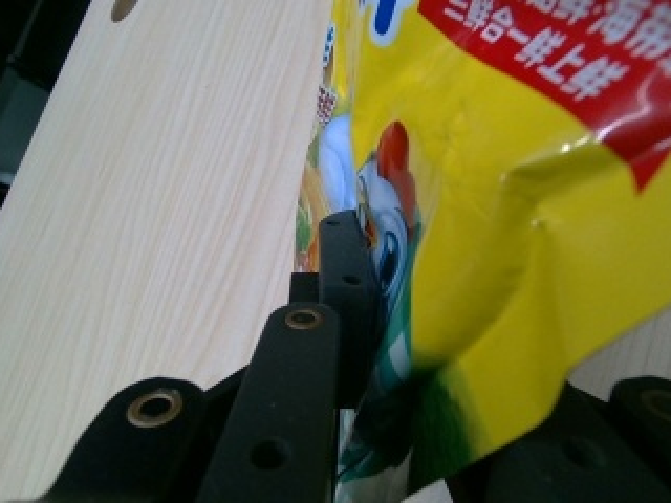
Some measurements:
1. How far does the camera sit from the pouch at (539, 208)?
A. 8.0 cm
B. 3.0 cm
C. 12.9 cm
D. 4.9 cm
D
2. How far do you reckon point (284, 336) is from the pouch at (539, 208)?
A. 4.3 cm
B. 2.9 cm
A
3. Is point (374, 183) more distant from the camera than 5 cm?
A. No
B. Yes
B
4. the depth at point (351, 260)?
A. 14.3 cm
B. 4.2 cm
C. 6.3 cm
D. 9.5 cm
D
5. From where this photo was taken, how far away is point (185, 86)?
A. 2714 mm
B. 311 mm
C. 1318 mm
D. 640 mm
B
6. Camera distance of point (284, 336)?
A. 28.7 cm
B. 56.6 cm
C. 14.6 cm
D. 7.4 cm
D
